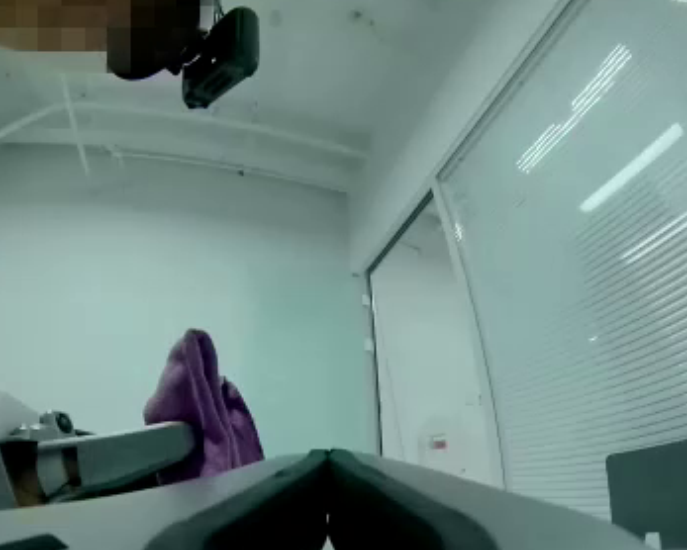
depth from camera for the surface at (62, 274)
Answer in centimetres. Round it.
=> 157 cm
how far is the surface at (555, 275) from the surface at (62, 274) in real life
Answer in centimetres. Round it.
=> 267 cm
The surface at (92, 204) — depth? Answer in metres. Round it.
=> 1.89 m
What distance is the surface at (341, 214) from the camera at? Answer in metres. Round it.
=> 2.60 m
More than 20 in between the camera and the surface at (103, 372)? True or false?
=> true
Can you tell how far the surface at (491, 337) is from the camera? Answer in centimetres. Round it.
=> 102 cm
